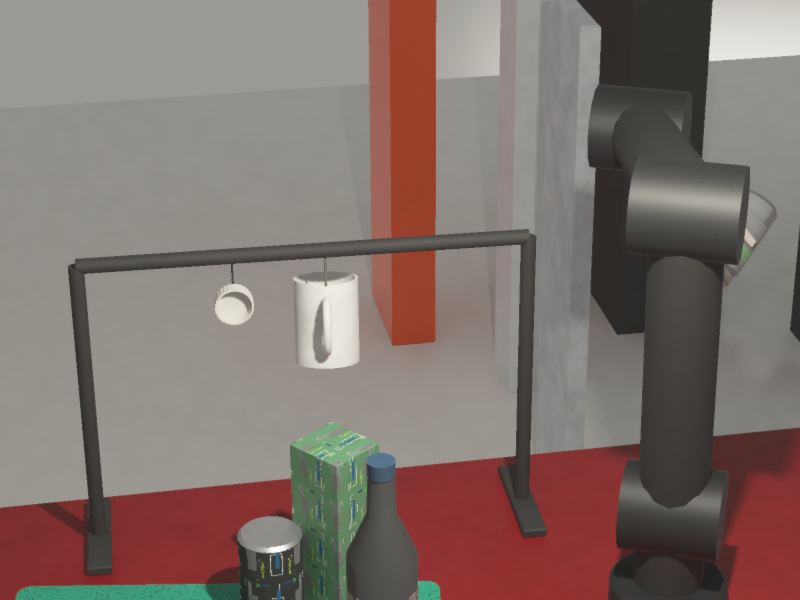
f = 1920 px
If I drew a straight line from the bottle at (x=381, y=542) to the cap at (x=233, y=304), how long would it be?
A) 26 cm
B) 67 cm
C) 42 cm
C
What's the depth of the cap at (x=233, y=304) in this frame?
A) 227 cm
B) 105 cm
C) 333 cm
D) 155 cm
A
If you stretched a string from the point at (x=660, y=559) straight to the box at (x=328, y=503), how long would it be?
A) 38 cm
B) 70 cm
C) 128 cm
A
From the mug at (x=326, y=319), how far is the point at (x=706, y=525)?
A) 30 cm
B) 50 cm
B
